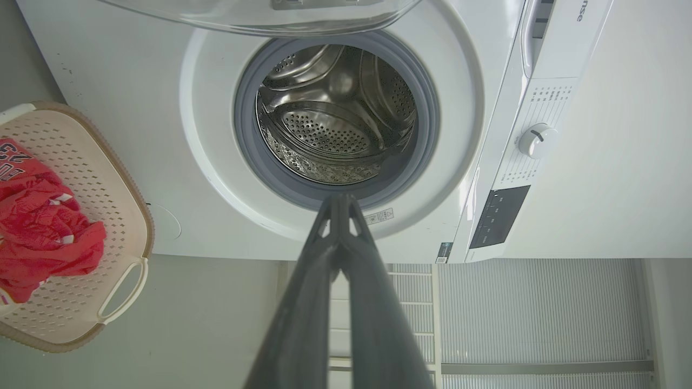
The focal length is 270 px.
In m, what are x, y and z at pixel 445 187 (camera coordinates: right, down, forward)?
(0.192, 0.001, 0.506)

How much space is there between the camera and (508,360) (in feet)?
5.337

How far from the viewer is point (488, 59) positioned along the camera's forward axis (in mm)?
376

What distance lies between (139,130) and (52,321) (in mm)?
314

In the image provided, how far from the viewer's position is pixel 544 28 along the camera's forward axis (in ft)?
1.162

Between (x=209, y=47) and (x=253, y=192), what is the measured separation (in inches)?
10.39

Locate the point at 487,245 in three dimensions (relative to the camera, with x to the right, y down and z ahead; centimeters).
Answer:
(32.0, 13.0, 59.0)

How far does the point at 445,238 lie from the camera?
566 mm

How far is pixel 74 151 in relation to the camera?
0.385m

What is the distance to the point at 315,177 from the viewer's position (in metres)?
0.571

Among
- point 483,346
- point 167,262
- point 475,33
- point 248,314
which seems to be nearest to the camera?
point 475,33

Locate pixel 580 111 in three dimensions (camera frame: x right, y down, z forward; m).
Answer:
(0.399, -0.129, 0.433)

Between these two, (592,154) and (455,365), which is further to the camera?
(455,365)

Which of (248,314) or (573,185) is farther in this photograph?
(248,314)

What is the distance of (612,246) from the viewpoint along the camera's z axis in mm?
628

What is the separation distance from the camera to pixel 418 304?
1.801m

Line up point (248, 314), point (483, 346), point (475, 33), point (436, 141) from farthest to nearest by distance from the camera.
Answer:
point (483, 346) → point (248, 314) → point (436, 141) → point (475, 33)

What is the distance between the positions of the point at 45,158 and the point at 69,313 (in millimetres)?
240

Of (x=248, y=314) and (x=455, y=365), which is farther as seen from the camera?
(x=455, y=365)

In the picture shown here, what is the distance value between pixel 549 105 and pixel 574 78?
0.165 ft

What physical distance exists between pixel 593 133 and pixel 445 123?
27.7cm

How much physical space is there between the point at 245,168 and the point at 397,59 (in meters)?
0.328

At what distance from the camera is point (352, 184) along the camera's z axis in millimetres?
566
